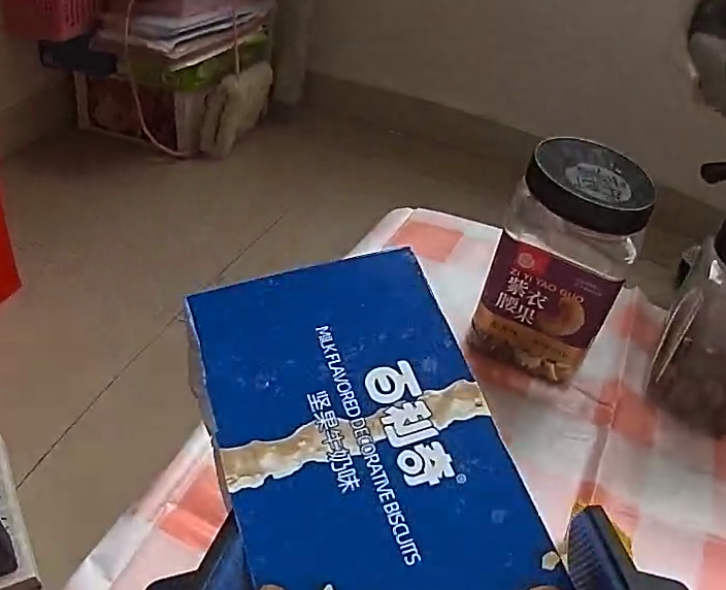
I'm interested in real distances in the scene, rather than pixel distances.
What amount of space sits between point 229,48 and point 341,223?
42.1cm

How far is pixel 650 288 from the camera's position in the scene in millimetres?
1101

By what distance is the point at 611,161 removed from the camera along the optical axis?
1.445 ft

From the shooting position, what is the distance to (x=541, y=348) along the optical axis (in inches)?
18.93

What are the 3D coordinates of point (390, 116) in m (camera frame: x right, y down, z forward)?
(0.058, -0.412, 1.423)

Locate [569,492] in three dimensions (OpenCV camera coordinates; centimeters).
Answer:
(14.4, 13.6, 41.1)

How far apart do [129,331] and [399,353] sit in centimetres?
81.0

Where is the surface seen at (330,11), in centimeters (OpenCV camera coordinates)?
(-8.1, -63.3, 132.1)

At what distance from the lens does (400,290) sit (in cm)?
14.5

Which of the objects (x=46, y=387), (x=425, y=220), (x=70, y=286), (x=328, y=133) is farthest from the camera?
(x=328, y=133)

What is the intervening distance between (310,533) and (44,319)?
88.7cm

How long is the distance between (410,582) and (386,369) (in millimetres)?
45

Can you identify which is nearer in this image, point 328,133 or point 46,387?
point 46,387

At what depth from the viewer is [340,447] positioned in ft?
0.389

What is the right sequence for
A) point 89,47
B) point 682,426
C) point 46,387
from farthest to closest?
point 89,47 → point 46,387 → point 682,426

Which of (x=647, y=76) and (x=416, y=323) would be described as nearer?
(x=416, y=323)

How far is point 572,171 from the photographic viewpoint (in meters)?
0.419

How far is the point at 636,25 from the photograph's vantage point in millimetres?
1094

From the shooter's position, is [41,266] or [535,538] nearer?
[535,538]

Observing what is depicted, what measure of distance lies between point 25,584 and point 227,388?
1.911 feet

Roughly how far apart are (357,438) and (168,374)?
0.745m

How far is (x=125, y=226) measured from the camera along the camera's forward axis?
1.059m

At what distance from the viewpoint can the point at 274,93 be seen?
1.368 m
